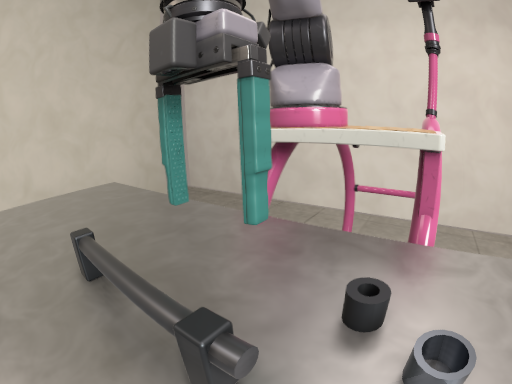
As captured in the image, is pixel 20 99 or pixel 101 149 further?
pixel 101 149

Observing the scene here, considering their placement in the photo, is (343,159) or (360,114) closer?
(343,159)

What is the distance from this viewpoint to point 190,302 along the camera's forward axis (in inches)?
9.00

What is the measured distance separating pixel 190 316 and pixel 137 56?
3.96 meters

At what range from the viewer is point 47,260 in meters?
0.29

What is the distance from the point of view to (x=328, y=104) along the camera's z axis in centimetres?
48.4

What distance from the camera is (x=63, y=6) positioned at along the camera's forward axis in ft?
6.80

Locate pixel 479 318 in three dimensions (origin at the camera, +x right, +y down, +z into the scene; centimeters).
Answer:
(19.9, 11.3, 15.6)

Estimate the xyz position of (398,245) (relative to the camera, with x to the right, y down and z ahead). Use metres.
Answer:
(0.193, 0.072, 0.316)

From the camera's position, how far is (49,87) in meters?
2.26

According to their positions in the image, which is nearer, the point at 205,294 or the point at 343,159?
the point at 205,294

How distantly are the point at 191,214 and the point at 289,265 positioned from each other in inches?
9.86

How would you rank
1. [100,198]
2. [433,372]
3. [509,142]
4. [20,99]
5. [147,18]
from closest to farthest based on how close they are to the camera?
[433,372] < [100,198] < [509,142] < [20,99] < [147,18]

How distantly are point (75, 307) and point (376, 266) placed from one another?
32.7cm

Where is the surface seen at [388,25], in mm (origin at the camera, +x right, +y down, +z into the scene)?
(1440, -1809, 2216)

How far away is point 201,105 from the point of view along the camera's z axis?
13.571 ft

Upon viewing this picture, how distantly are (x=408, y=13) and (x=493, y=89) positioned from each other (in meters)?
1.19

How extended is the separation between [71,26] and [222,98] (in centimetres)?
246.7

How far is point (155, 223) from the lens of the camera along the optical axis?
0.44m

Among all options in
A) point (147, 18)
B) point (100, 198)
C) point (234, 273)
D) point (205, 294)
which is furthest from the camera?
point (147, 18)

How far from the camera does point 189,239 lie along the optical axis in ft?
1.22

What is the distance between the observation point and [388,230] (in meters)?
2.38

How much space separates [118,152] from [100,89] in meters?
0.89
